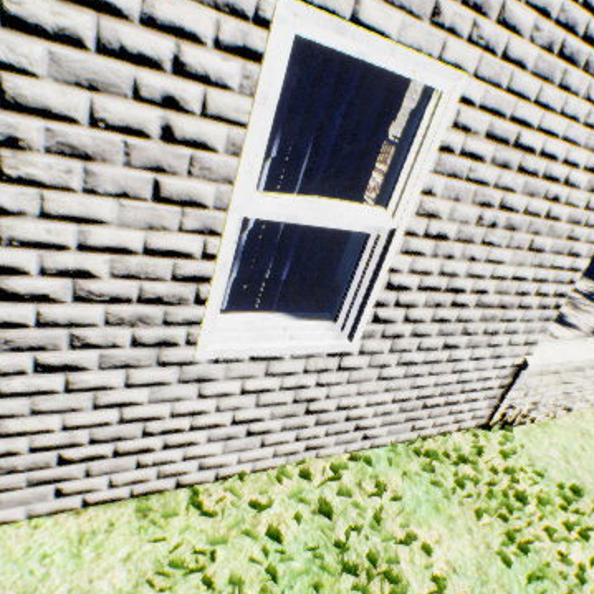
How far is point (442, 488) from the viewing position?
12.4 ft

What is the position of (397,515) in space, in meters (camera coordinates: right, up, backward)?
(0.66, -1.42, -3.24)

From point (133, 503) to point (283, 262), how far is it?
1.65 metres

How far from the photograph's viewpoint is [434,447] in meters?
4.26

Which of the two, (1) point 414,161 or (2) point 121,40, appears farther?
(1) point 414,161

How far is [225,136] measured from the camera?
221 centimetres

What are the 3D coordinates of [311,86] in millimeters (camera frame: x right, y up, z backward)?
(84, 966, -2630)

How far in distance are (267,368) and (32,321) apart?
1.20 metres

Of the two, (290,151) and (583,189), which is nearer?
(290,151)

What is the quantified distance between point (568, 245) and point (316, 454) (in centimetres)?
239

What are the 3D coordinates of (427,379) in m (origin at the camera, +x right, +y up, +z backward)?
(0.99, -0.63, -3.84)

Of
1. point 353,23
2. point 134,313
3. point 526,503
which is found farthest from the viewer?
point 526,503

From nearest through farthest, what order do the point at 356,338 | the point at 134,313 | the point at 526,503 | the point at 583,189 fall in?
the point at 134,313 → the point at 356,338 → the point at 583,189 → the point at 526,503

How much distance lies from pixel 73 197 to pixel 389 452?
9.59 ft

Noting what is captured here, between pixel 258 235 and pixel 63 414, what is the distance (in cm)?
132

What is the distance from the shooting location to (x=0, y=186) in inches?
76.3

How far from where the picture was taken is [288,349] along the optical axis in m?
2.96

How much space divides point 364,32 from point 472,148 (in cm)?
94

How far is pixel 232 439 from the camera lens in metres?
3.15

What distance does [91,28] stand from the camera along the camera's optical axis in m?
1.84

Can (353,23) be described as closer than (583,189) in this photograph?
Yes

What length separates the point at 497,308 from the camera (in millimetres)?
3792

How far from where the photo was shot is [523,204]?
3313 millimetres
